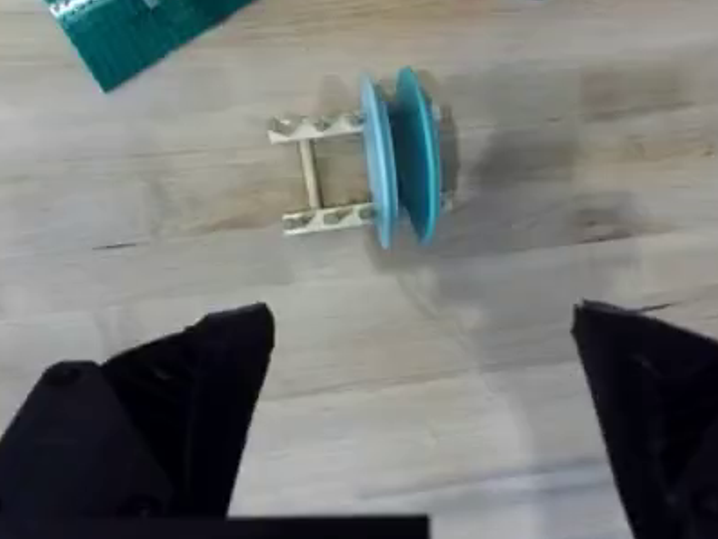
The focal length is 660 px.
| pixel [474, 232] depth | 49.9 cm |
| pixel [534, 275] depth | 50.0 cm |
| pixel [402, 8] depth | 48.5 cm |
| pixel [454, 93] depth | 48.9 cm |
| pixel [366, 84] depth | 40.9 cm |
| pixel [404, 76] depth | 41.5 cm |
| distance between pixel [454, 93] and pixel [474, 232] | 10.5 cm |
